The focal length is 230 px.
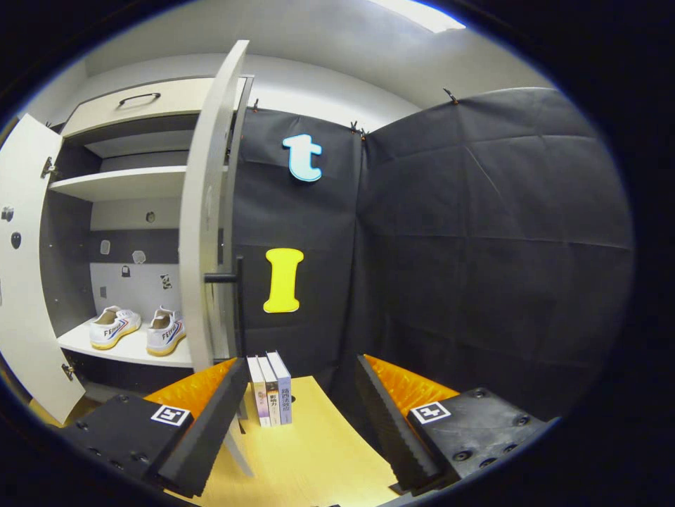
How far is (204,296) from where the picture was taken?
15.5 cm

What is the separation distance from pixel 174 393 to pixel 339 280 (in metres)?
0.96

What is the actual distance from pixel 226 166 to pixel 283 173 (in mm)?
588

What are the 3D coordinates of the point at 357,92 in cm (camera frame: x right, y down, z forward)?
(20.8, -126.4, 118.2)

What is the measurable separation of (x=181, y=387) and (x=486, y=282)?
0.70 metres

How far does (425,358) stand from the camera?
2.191 feet

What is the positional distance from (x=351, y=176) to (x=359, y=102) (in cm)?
73.0

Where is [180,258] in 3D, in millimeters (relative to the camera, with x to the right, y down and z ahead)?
(-111, 3, 132)

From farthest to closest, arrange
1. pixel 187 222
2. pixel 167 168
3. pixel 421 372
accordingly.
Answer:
1. pixel 421 372
2. pixel 167 168
3. pixel 187 222

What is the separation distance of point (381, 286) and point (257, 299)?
1.661ft

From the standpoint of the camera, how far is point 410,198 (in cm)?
80.5

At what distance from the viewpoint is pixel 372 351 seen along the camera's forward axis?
0.90 meters

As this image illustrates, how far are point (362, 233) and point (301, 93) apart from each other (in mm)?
1027

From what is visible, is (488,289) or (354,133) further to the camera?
(354,133)

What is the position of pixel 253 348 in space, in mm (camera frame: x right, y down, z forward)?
(-346, 468, 838)

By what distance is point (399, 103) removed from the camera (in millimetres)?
1332

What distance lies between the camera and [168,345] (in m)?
0.34

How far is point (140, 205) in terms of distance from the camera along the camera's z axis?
1.544 feet

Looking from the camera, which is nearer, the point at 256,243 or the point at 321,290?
the point at 256,243

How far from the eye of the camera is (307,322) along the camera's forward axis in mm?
961

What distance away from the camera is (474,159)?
574 mm

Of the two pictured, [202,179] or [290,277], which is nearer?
[202,179]

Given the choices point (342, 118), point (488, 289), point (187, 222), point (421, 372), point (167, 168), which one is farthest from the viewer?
point (342, 118)
